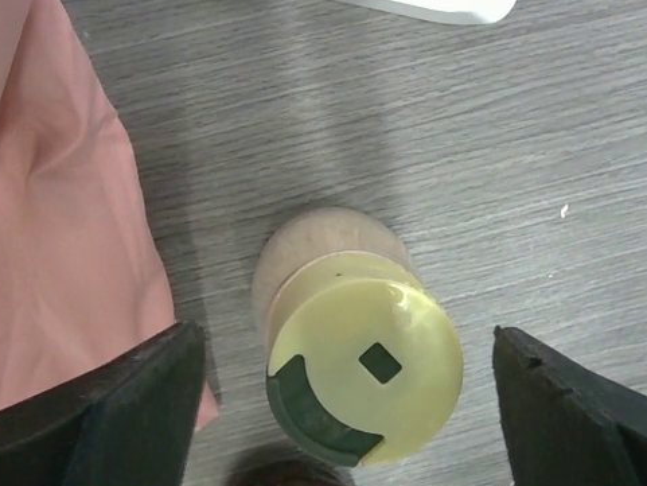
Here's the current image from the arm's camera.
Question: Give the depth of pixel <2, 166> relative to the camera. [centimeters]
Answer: around 22.3 centimeters

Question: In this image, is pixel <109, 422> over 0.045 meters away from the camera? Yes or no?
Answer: yes

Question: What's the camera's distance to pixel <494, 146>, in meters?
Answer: around 0.236 meters

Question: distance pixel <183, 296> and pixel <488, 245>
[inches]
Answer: around 5.0 inches

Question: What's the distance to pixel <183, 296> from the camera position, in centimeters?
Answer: around 23.7 centimeters

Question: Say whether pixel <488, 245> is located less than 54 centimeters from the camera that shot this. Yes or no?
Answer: yes

